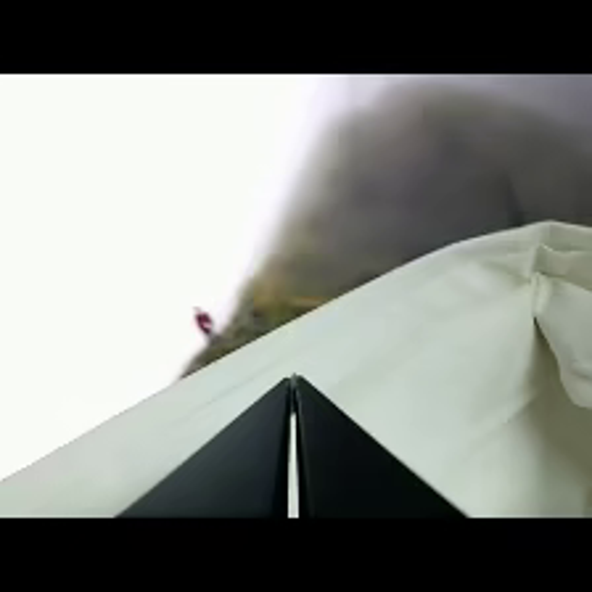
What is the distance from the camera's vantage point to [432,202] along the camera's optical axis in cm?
34.5

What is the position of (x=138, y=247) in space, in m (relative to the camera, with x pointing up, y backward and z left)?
(0.027, -0.294, 0.064)

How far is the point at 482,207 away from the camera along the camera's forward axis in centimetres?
35.6

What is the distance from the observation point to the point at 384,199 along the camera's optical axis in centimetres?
33.4

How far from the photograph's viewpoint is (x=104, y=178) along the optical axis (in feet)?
0.935

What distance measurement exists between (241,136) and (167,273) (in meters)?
0.075

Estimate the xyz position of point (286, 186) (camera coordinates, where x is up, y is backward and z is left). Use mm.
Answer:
(60, -315, -5)

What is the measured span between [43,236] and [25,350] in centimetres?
5.1

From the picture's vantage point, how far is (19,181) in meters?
0.273

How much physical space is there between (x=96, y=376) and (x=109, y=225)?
0.070 metres

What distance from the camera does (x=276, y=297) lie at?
0.320 metres

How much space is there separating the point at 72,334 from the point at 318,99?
0.543ft

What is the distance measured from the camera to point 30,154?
0.894 feet

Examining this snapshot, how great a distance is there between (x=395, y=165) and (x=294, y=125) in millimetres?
59

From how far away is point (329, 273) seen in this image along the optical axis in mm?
328

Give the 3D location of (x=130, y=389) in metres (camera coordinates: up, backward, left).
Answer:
(-0.040, -0.300, 0.069)

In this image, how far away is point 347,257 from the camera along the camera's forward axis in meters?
0.331

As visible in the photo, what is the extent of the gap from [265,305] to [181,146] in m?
0.087
